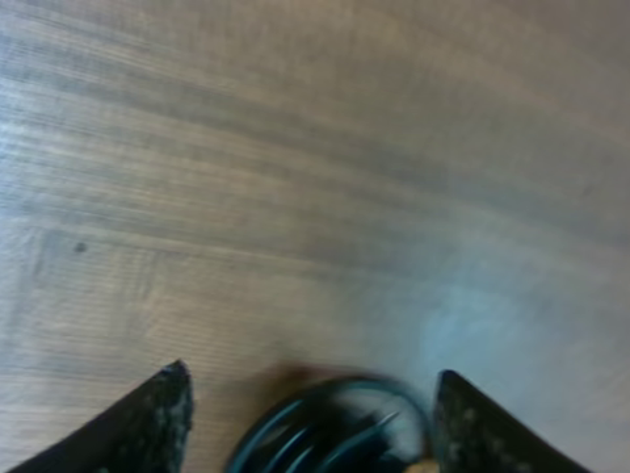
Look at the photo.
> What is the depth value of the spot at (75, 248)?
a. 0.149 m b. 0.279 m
a
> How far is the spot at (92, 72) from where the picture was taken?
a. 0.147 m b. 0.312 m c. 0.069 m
a
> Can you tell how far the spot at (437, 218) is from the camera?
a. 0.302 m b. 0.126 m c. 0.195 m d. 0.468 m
c
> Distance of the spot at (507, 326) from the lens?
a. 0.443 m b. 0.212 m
b
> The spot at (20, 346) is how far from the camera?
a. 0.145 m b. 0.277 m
a
